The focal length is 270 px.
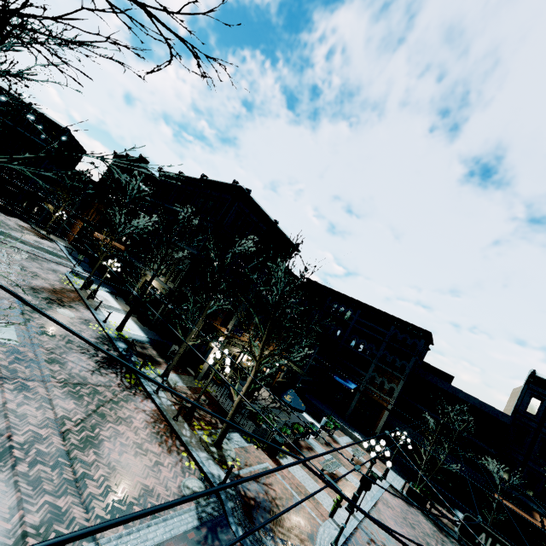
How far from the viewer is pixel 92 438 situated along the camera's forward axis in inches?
357

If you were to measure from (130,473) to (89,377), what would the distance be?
535cm

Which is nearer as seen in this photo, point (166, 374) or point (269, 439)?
point (269, 439)

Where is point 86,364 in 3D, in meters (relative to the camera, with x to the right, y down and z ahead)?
(-8.83, 4.34, 12.93)

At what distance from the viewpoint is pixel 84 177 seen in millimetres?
39094

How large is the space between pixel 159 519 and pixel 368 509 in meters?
12.1

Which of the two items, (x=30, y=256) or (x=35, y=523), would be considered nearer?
(x=35, y=523)

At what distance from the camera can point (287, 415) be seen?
2158cm

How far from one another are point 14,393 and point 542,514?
35317mm

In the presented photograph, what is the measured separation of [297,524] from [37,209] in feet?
166

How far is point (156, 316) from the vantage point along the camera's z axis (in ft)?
74.3

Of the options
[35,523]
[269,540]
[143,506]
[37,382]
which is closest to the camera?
[35,523]

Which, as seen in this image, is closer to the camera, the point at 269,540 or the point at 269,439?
the point at 269,540

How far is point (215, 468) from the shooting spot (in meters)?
10.8

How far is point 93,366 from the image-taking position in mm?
13109

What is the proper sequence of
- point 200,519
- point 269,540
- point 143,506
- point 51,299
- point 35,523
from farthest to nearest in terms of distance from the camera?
1. point 51,299
2. point 269,540
3. point 200,519
4. point 143,506
5. point 35,523

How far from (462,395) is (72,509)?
30.3 meters

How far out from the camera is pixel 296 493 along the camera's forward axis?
12.3 metres

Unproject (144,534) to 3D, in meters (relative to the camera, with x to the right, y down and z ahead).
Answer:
(-3.33, 6.78, 7.08)

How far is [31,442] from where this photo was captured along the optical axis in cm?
775

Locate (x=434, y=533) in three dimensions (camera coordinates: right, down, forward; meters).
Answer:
(9.79, 15.78, 16.53)

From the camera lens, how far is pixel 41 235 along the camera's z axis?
34.5m

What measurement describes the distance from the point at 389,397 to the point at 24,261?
3432 centimetres
